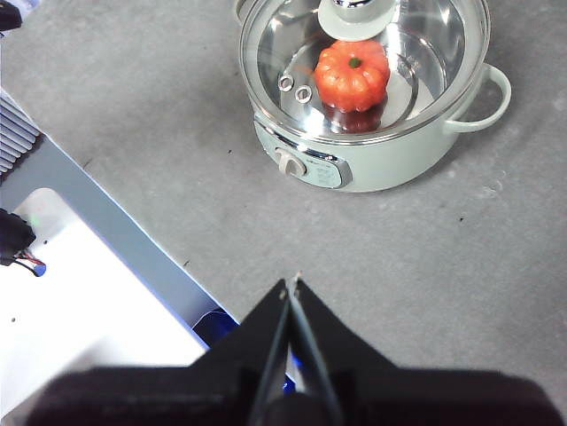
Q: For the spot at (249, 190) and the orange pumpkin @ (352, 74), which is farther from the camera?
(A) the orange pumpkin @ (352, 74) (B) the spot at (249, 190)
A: B
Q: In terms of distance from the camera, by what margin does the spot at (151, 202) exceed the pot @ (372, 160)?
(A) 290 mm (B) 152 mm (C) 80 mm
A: B
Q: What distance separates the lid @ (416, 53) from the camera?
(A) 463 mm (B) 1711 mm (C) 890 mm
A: A
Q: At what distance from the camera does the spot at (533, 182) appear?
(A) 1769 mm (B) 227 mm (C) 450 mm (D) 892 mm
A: C
